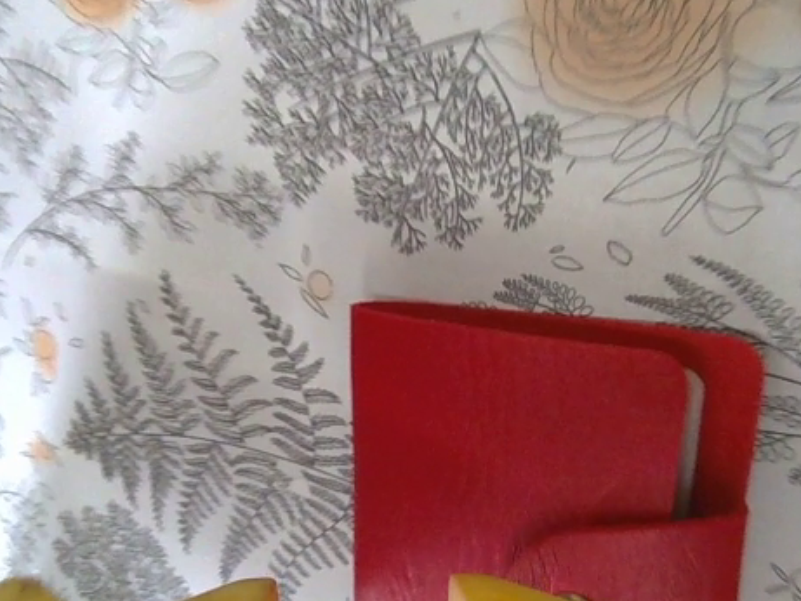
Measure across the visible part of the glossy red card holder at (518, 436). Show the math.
Real span ≈ 8.4 cm
Edges: (357, 534), (742, 534)
Apparent span = 742 − 357 = 385 px
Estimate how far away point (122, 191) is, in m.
0.20
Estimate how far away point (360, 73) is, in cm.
15.2
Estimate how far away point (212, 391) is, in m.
0.20
